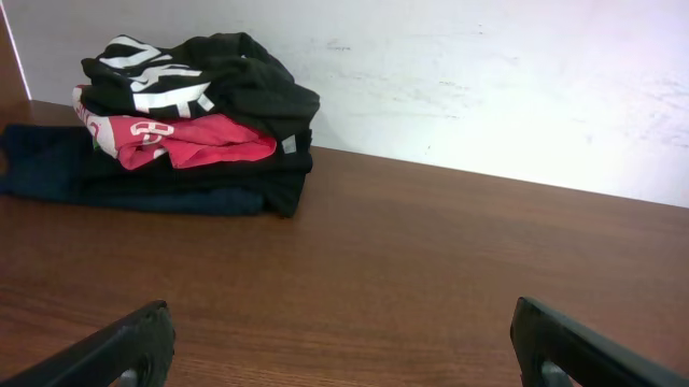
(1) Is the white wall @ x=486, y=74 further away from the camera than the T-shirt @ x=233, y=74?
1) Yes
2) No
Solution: 1
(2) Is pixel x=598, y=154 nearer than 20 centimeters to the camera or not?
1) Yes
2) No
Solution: 2
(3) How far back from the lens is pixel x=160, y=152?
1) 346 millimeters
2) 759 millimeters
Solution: 1
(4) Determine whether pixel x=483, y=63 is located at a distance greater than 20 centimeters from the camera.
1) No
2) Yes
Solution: 2
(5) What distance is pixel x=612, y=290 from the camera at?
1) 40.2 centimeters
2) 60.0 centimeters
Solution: 1
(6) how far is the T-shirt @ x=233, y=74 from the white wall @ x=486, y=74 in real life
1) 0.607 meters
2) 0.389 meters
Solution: 2
